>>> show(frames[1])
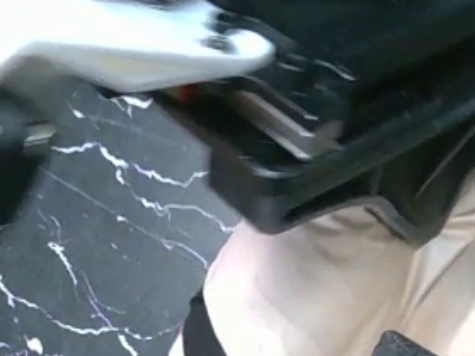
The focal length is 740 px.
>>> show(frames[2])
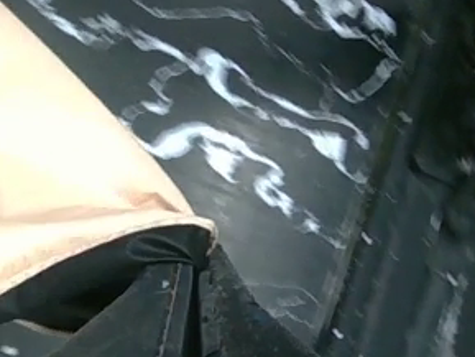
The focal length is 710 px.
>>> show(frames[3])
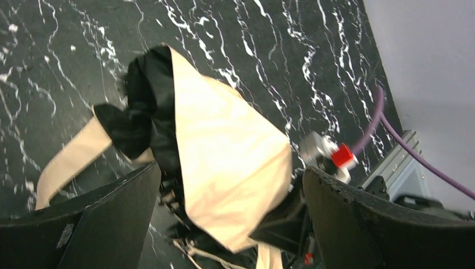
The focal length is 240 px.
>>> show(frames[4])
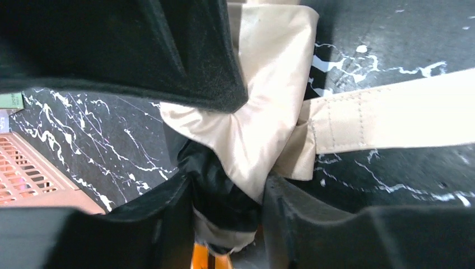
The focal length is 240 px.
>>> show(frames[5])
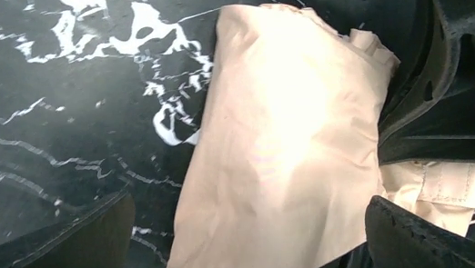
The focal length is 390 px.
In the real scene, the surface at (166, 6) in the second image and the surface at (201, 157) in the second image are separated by 8.3 centimetres, point to point.
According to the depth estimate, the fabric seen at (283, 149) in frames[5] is 16.1 centimetres from the camera.
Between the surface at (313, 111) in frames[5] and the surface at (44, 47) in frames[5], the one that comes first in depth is the surface at (313, 111) in frames[5].
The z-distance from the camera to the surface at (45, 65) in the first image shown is 12.4 centimetres.
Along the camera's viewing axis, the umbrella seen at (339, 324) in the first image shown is 22.0 centimetres out.
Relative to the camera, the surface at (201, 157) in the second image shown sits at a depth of 37.4 centimetres.
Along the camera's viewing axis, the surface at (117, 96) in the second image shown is 36.5 centimetres out.
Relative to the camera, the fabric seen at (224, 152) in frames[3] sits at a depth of 24.6 centimetres.
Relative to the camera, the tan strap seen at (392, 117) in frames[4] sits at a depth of 11.3 centimetres.
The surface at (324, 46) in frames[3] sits 45.4 centimetres from the camera.
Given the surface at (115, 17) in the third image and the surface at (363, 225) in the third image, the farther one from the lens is the surface at (115, 17) in the third image.
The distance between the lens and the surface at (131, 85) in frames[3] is 26.6 centimetres.
